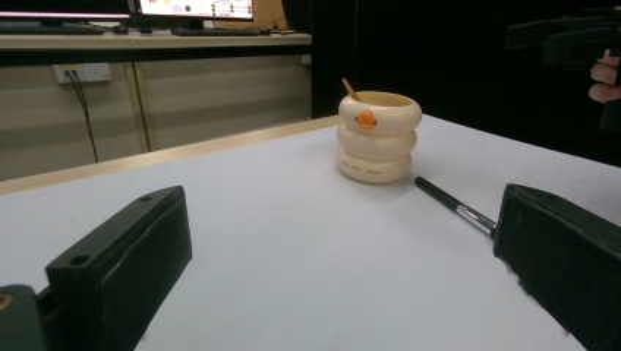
Query: Measure the straight-line distance from the surface at [38, 44] to the surface at [128, 34]. [cm] Digits only.
Result: 45.8
Query: Looking at this photo, what's the depth of the surface at [428, 119] in cm? Digits only.
Result: 67.8
Query: I'd like the distance from the camera to the surface at [334, 59]. [cm] Digits only.
Result: 148.0
Query: Compute the depth of the surface at [8, 100] in camera coordinates. [cm] Digits only.
Result: 107.9
Query: What's the distance to the surface at [418, 113] from the camera position in cm? Digits only.
Result: 37.7
Query: Depth-wise, which is further back, the surface at [38, 44] or the surface at [303, 306]?
Result: surface at [38, 44]
Query: What distance separates the surface at [128, 34] from the camera in cm? Digits only.
Result: 140.3
